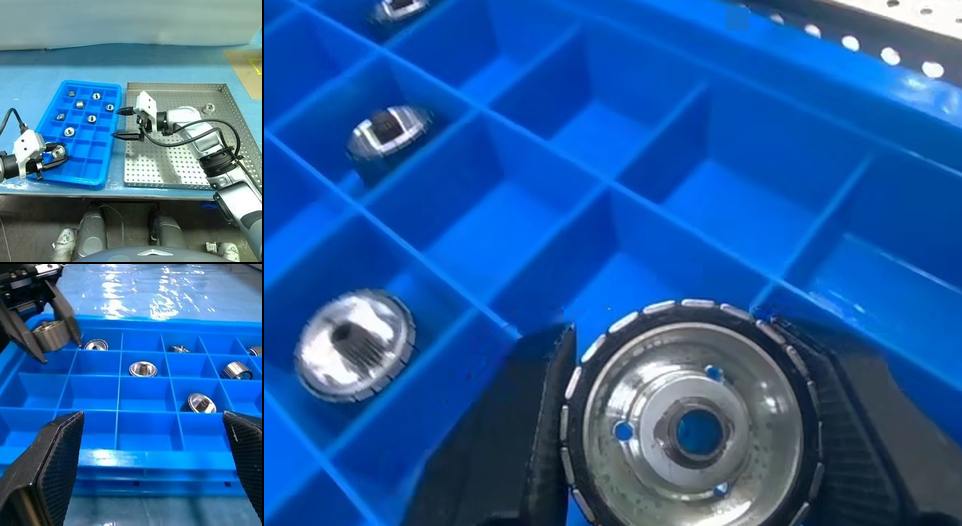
the ribbed silver metal roller at pixel <689, 434> distance to camera (inches): 3
pixel <832, 362> ↔ pixel <393, 368> distance (inches): 5
pixel <354, 208> depth estimate (inches): 7
nearer the camera, pixel <704, 325> or pixel <393, 368>: pixel <704, 325>
